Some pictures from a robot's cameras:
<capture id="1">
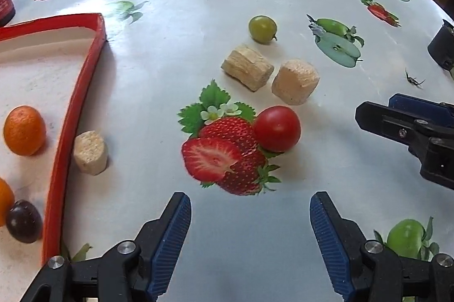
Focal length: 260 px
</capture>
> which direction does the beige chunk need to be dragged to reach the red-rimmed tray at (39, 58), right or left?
left
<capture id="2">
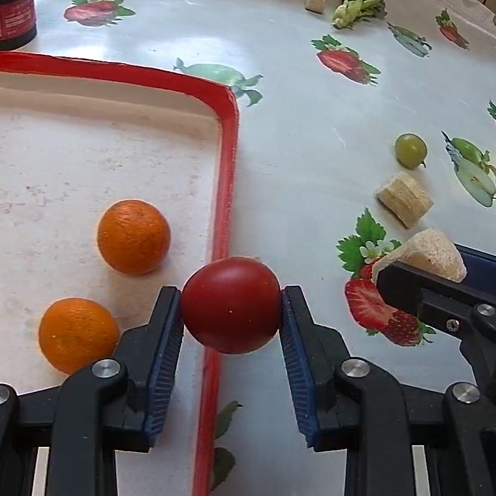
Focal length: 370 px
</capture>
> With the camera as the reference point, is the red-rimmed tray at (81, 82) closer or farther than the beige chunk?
farther
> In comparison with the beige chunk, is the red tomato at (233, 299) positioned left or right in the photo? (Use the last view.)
left
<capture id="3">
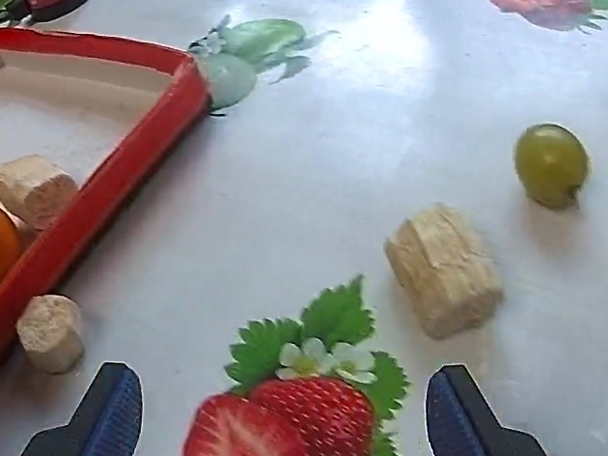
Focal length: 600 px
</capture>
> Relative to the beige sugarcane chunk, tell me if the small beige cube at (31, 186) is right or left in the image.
left
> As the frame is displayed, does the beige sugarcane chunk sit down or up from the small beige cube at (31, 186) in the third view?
down
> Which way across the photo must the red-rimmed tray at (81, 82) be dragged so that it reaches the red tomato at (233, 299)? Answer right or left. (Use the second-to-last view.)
right
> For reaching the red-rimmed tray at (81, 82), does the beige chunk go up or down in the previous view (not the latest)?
up
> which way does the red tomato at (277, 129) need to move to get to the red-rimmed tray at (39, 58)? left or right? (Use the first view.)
left
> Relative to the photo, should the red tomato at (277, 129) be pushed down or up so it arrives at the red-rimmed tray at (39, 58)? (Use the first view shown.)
up
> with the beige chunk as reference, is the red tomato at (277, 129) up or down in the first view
down
